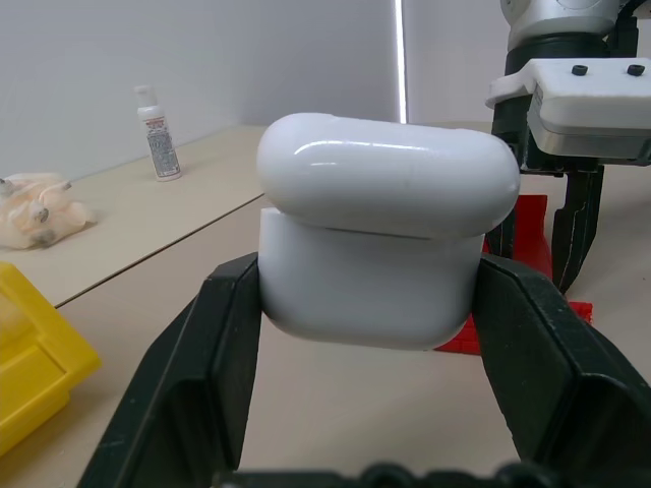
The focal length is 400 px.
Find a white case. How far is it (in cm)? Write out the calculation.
Pixel: (379, 242)
Edges: (260, 220), (481, 245)
Apparent size = sqrt((481 - 260)^2 + (245 - 220)^2) = 222 px
Physical size ≈ 4.8 cm
Distance = focal length * physical size / apparent size = 400 * 4.8 / 222 = 8.6 cm
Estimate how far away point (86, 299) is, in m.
0.30
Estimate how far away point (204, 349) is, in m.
0.06
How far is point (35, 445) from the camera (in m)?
0.18
